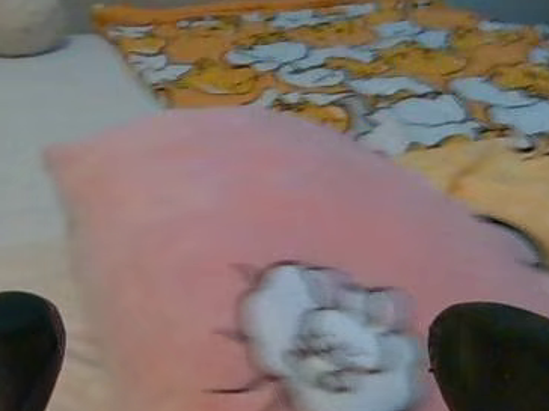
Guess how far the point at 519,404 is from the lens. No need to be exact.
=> ~8 centimeters
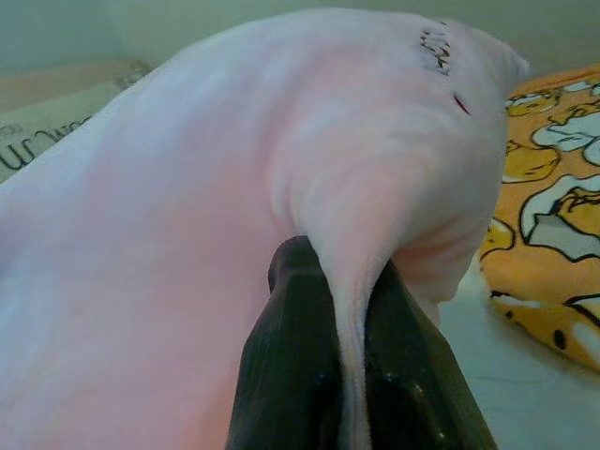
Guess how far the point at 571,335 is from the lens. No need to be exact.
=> ~31 centimeters
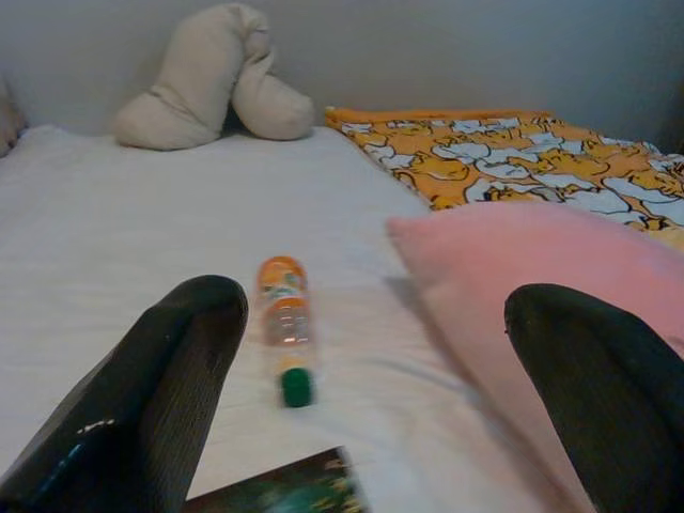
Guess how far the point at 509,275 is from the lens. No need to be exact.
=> ~34 centimeters
